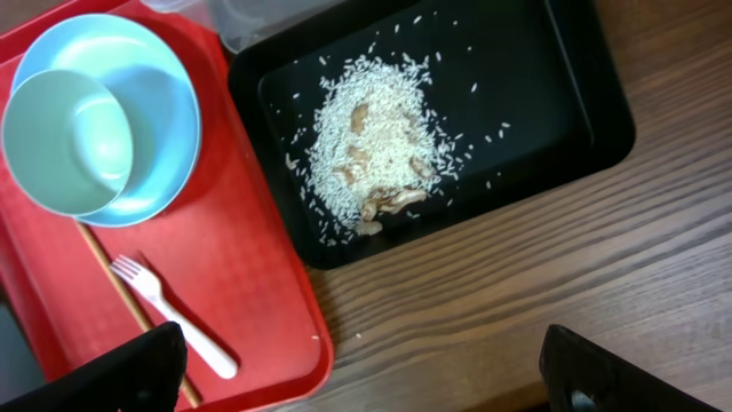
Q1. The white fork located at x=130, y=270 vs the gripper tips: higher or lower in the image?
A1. higher

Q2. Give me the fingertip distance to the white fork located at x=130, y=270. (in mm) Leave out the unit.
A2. 351

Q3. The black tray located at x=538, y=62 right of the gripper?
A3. yes

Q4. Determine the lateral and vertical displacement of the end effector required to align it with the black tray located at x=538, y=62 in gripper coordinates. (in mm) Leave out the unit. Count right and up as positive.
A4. (140, 53)

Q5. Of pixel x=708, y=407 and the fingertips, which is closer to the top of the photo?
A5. the fingertips

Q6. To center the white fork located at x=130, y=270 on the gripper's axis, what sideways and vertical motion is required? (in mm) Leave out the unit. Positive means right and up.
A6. (-229, -137)

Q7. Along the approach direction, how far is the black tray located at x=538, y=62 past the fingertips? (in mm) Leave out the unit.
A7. 247

